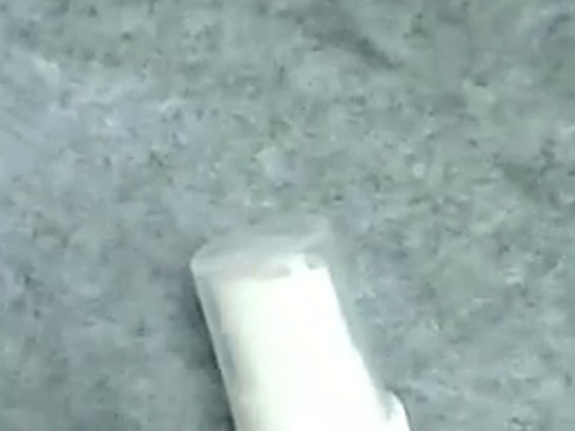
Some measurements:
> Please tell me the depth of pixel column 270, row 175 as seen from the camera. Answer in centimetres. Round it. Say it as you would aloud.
Thirteen centimetres
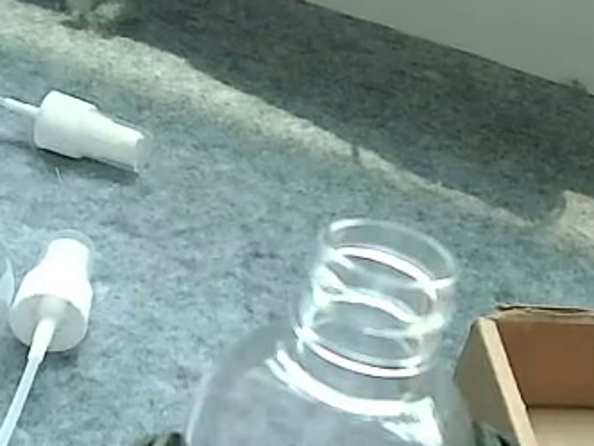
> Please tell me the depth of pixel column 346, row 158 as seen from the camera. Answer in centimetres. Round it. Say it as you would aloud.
Thirty-five centimetres
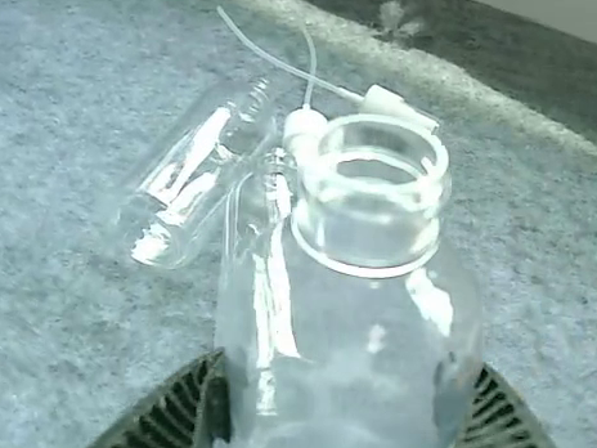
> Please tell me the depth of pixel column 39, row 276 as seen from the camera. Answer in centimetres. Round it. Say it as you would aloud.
Twenty-three centimetres
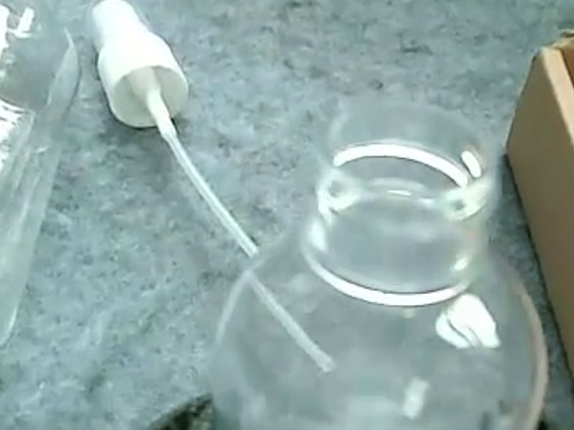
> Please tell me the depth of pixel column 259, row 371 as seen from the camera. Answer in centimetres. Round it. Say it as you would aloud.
Eleven centimetres
